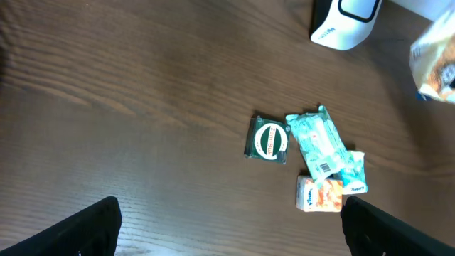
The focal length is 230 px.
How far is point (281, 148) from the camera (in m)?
0.362
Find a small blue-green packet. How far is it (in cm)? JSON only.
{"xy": [353, 174], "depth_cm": 39.2}
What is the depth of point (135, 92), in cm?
32.7
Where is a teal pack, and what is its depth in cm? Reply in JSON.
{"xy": [318, 142], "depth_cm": 37.4}
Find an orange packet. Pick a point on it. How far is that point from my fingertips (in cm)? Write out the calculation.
Where the fingertips would meet: pixel (227, 210), depth: about 9.5 cm
Orange packet: pixel (320, 193), depth: about 37.7 cm
Ahead = object depth - fingertip depth = 37.7 - 9.5 = 28.2 cm
Right of the fingertips: about 15.1 cm
Down from the fingertips: about 7.3 cm
Distance = sqrt(ahead^2 + right^2 + down^2) = sqrt(28.2^2 + 15.1^2 + 7.3^2) = 32.8 cm
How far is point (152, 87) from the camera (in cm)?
33.4
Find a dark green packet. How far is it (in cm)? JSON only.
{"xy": [269, 139], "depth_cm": 35.8}
